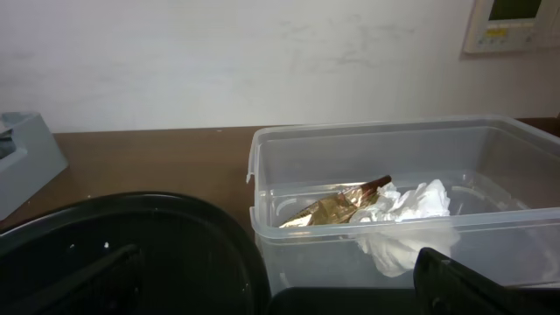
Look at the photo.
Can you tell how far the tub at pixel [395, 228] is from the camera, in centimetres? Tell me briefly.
Looking through the camera, the tub at pixel [395, 228] is about 19.9 centimetres away.
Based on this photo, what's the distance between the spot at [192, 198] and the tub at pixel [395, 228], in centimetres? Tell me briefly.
Going straight from the spot at [192, 198] to the tub at pixel [395, 228] covers 26.3 centimetres.
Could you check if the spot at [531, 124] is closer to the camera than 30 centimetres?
no
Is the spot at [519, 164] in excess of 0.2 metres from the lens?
yes
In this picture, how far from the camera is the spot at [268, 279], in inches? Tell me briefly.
The estimated depth of the spot at [268, 279] from the camera is 10.3 inches.
